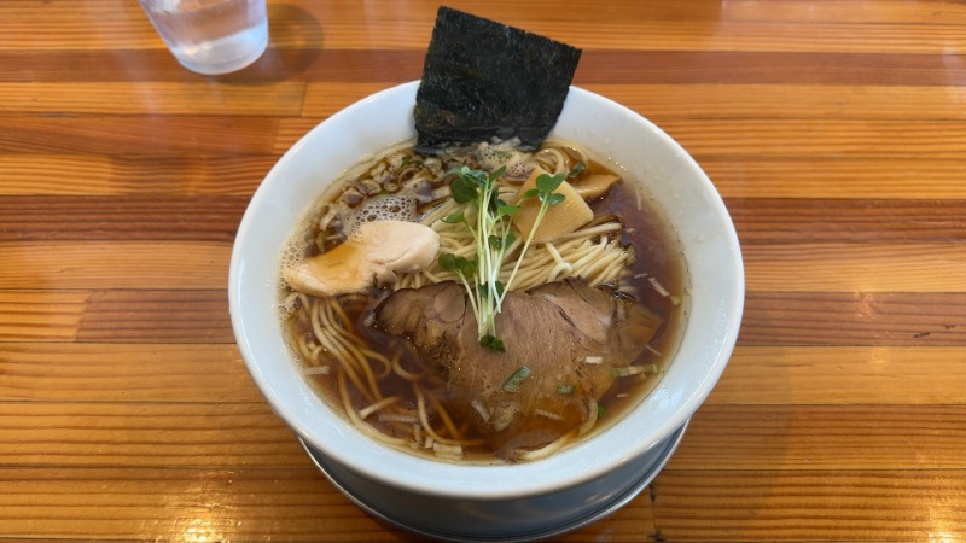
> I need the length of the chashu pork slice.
10.9 centimetres
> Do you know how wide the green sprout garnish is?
4.0 centimetres
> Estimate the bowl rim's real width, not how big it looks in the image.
17.8 centimetres
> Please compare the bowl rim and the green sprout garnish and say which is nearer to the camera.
The bowl rim
